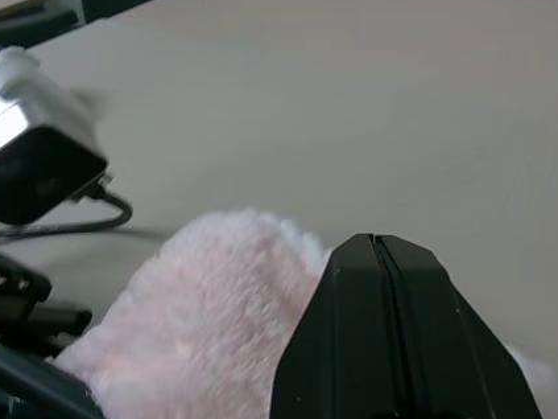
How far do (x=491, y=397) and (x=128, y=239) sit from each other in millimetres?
239

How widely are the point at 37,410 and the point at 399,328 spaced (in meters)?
0.094

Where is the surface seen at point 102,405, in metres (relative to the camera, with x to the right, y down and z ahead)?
(-0.040, 0.044, 0.122)

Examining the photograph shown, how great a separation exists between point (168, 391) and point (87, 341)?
0.043 m

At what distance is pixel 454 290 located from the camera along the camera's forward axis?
72 millimetres

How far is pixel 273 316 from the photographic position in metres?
0.109

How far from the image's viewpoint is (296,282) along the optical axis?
0.373ft

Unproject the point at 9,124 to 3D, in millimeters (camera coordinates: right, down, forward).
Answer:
(-74, -23, 148)

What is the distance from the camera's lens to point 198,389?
10.5 cm

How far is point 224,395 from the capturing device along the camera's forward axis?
0.340 ft

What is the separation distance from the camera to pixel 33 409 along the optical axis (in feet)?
0.400

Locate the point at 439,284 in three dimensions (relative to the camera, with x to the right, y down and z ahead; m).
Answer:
(0.023, 0.011, 0.072)

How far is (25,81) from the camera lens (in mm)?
152

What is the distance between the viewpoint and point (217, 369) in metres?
0.106

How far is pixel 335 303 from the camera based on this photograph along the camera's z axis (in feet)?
0.226

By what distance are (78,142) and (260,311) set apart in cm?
8.6
